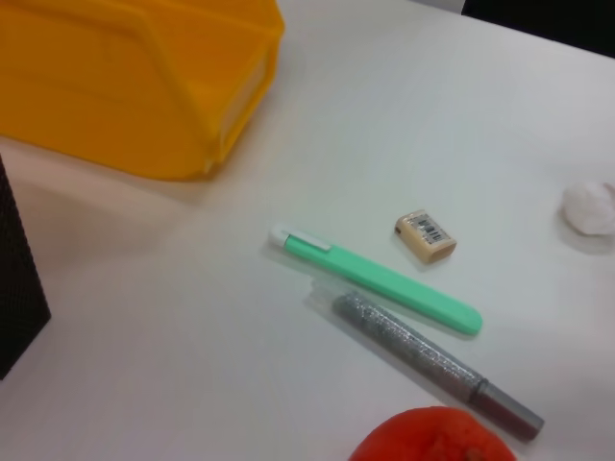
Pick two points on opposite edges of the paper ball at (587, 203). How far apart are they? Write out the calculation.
True size ≈ 3.4 cm
Opposite edges: (587, 181), (587, 234)
Size in the image = 234 − 181 = 53 px
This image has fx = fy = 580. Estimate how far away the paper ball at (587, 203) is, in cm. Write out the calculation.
Depth = focal length × true size ÷ size in the image = 580 × 3.4 ÷ 53 = 37.2 cm
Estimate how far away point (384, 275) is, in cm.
32.7
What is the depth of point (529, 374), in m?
0.306
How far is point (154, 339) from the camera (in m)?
0.292
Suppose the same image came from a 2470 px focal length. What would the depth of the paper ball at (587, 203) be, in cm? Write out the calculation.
Depth = focal length × true size ÷ size in the image = 2470 × 3.4 ÷ 53 = 158.5 cm
